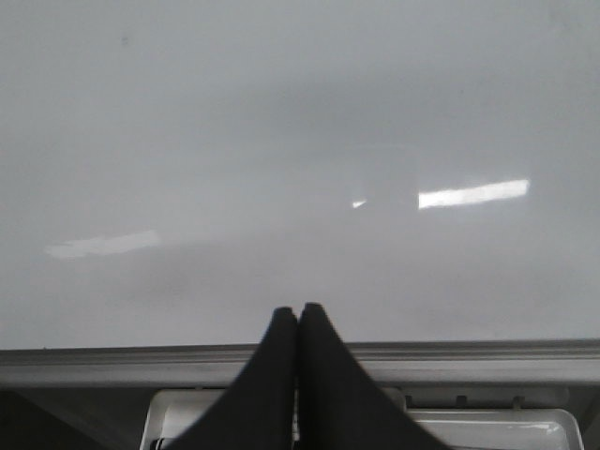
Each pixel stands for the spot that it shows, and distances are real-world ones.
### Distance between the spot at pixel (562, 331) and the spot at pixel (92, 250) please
Close to 218 millimeters.

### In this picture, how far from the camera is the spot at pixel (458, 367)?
Its depth is about 197 millimeters.

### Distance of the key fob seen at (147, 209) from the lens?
The camera can't see the key fob from here.

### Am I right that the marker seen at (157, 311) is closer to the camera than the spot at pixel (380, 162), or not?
I can't see the marker here.

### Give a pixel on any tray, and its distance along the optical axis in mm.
(525, 427), 325 millimeters

